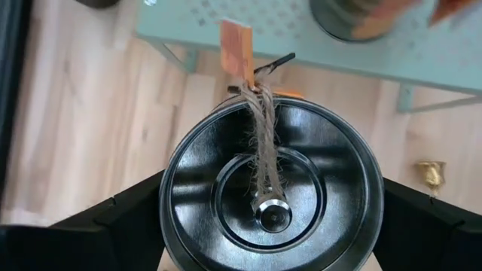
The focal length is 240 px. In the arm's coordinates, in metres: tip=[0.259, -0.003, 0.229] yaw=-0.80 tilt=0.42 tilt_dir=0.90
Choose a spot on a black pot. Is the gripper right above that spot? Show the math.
Black pot: pixel (216, 238)
Spot straight below the gripper: (265, 180)
Gap right in the picture ≈ -0.017 m
Gap up in the picture ≈ -0.017 m
Picture right, in the arm's axes = (cos(yaw), sin(yaw)) = (cos(-0.80), sin(-0.80)) = (0.697, -0.717)
Picture up, in the arm's axes = (-sin(yaw), cos(yaw)) = (0.717, 0.697)
Move = gap right * picture right + gap up * picture up = -0.017 * (0.697, -0.717) + (-0.017) * (0.717, 0.697) = (-0.024, 0.000) m
New position = tip + move = (0.259, -0.003) + (-0.024, 0.000) = (0.235, -0.003) m
Distance to move = sqrt((-0.024)^2 + 0.000^2) = 0.024 m
Lined up (within 0.02 m)? 0.024 >= 0.02, so no
